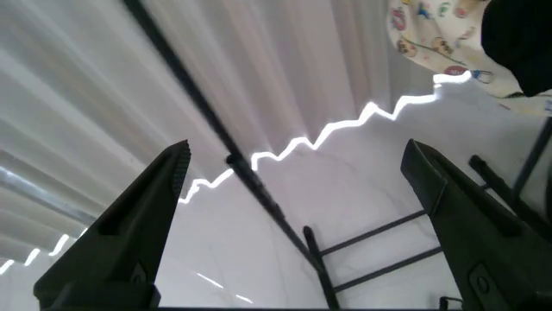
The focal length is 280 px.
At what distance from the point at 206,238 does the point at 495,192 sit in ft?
3.857

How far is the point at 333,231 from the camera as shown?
1134 millimetres

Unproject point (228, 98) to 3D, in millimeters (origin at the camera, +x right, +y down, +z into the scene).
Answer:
(-204, -266, 1271)

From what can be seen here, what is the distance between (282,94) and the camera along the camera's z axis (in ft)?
4.328

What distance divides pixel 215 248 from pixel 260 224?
231 millimetres

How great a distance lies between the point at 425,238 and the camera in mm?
1007

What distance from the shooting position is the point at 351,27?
1132 mm

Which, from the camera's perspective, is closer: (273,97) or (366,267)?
(366,267)

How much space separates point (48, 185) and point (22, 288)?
2.235ft

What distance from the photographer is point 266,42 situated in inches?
43.73

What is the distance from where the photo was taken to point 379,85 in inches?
53.08

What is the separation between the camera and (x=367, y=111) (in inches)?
55.69

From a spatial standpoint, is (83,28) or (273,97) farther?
(273,97)

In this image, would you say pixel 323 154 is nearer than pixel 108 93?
No

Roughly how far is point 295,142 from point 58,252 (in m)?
1.474

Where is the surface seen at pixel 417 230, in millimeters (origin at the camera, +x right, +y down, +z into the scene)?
(532, 268, 1033)

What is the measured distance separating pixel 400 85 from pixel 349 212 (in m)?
0.688

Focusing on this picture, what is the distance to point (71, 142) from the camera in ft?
3.742

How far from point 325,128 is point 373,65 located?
37.3 cm

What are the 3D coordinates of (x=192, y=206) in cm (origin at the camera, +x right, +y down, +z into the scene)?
(-41.6, 24.7, 143.7)

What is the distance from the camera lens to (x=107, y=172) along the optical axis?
133.6 centimetres
